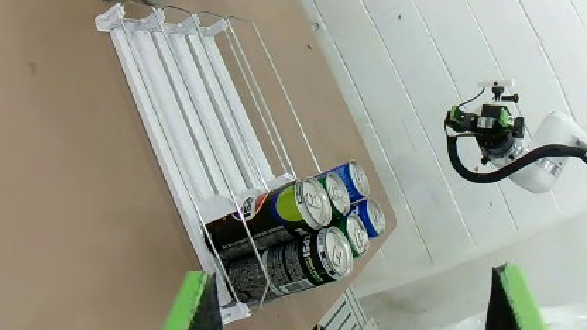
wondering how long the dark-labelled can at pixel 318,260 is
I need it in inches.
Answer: Estimated 5.2 in.
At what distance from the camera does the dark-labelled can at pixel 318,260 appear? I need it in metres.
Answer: Roughly 0.488 m from the viewpoint.
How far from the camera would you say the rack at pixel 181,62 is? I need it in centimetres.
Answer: 66.8 cm.
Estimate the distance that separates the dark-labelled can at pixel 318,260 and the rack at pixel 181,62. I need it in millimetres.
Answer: ~325 mm
